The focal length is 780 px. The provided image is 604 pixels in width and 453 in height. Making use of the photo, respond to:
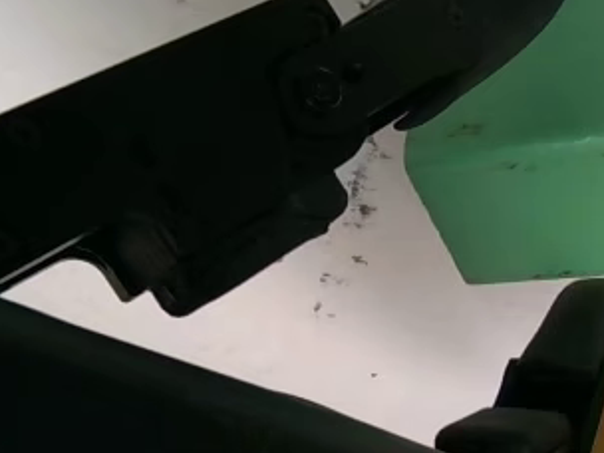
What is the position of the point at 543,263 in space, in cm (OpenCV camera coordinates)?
(5.4, 0.8, 17.1)

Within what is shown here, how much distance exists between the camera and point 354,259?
10.85 inches

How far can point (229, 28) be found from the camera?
0.089m

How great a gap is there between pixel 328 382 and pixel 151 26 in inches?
8.35

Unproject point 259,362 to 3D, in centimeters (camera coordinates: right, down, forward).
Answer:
(-1.9, 6.3, 36.7)

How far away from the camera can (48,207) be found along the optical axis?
3.10 inches

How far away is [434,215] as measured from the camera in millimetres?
164

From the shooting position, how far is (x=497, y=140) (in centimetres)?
14.6

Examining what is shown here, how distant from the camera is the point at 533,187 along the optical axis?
5.92 inches

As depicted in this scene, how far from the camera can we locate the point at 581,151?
0.458 feet

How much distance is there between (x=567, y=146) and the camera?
14.0 cm

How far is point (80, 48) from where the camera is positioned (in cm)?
22.0

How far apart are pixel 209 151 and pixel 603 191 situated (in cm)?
9.0

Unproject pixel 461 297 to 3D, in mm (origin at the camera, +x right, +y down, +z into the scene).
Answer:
(59, 26, 282)
